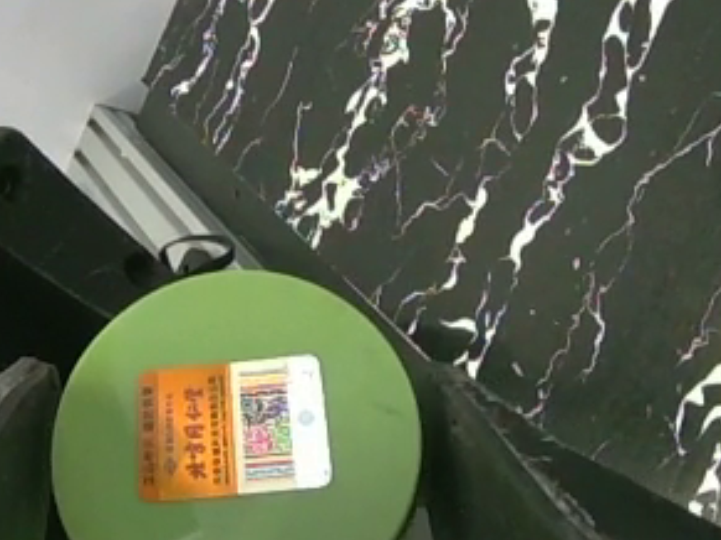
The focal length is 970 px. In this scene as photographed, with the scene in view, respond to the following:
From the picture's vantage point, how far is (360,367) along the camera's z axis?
135 millimetres

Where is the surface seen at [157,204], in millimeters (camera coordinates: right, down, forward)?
(-143, -46, 670)

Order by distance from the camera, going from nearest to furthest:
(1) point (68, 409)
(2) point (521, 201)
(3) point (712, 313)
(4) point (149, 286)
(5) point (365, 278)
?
1. (1) point (68, 409)
2. (4) point (149, 286)
3. (3) point (712, 313)
4. (2) point (521, 201)
5. (5) point (365, 278)

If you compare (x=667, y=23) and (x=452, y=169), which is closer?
(x=667, y=23)

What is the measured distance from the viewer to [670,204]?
404 millimetres

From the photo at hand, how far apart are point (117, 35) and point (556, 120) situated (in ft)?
1.36

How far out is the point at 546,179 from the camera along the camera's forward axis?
0.45 metres

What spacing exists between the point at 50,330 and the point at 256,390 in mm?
86

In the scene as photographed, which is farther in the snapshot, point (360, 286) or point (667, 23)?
point (360, 286)

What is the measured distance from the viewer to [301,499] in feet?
0.42

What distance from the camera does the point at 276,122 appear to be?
0.60 meters

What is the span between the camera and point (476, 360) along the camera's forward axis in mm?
463

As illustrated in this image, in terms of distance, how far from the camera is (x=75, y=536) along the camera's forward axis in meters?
0.13

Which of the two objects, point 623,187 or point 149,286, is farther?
point 623,187

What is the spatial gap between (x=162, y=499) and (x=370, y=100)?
1.408ft

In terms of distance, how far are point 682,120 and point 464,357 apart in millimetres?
145

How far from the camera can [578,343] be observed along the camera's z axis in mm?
427

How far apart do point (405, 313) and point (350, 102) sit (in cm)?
13.0

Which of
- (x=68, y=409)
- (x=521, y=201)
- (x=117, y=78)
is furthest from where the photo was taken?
(x=117, y=78)

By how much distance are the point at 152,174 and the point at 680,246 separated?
39.6 centimetres

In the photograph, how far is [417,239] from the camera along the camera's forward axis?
500mm

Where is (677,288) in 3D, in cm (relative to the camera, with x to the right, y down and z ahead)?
(12.3, 0.6, 39.9)

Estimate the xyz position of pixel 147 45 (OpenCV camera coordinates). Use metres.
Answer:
(-0.171, -0.179, 0.753)
